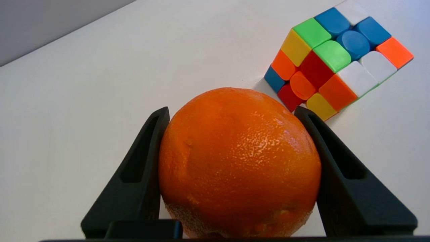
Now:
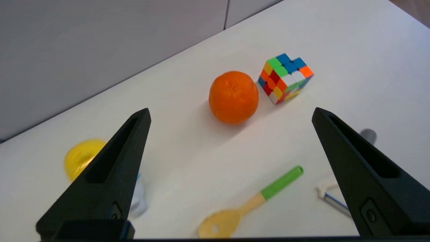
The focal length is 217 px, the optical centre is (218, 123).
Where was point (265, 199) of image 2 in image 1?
out of view
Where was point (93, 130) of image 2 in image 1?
out of view
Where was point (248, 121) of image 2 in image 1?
hidden
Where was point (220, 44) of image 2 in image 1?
out of view
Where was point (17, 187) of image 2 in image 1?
out of view
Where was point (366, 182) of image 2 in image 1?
on the gripper
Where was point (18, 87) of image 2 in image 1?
out of view
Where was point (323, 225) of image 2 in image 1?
out of view
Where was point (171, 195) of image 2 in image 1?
out of view
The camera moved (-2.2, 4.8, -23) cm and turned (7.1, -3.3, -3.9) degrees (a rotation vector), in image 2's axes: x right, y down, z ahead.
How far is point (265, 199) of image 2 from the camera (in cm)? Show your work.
Same point in image 1: out of view, so can't triangulate
Depth ~ 29.8 cm
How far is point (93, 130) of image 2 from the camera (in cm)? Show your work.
Same point in image 1: out of view, so can't triangulate
Depth ~ 32.9 cm
